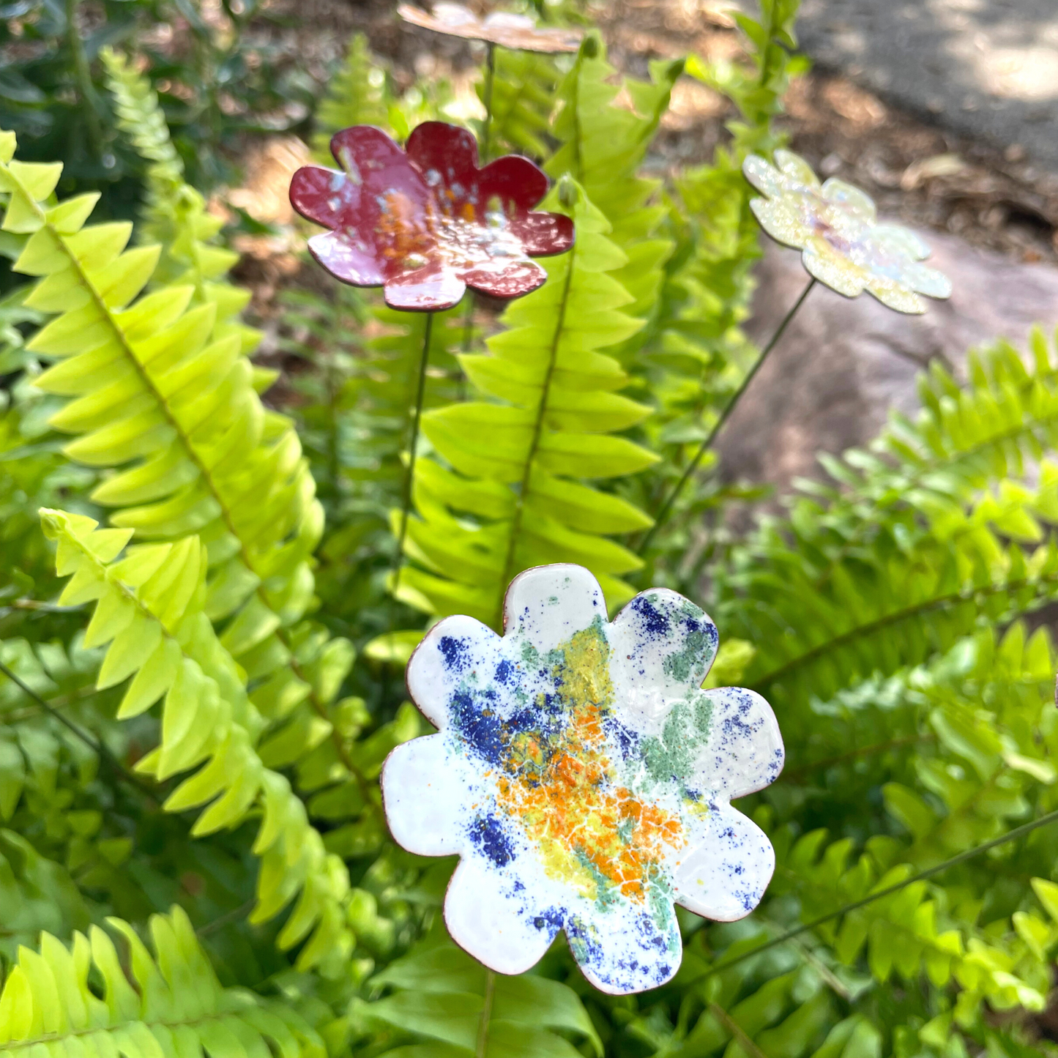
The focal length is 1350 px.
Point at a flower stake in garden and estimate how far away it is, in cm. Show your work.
Location: (427, 226)
Opposite edges: (332, 140), (515, 296)
Span in the image = sqrt((515 - 332)**2 + (296 - 140)**2) = 240 px
Physical span ~ 5.7 cm
Distance from the camera = focal length * physical span / span in the image = 1350 * 5.7 / 240 = 32.1 cm
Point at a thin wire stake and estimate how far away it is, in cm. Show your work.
Location: (411, 449)
Opposite edges: (395, 591), (430, 312)
Span in the image = sqrt((430 - 395)**2 + (591 - 312)**2) = 281 px
Physical span ~ 7.8 cm
Distance from the camera = focal length * physical span / span in the image = 1350 * 7.8 / 281 = 37.5 cm
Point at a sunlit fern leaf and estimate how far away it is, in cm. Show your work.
Location: (200, 716)
Opposite edges: (83, 516), (340, 958)
Span in the image = sqrt((340 - 83)**2 + (958 - 516)**2) = 511 px
Physical span ~ 11.5 cm
Distance from the camera = focal length * physical span / span in the image = 1350 * 11.5 / 511 = 30.4 cm
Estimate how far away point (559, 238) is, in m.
0.32
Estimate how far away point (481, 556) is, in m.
0.39
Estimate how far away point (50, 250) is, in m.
0.32
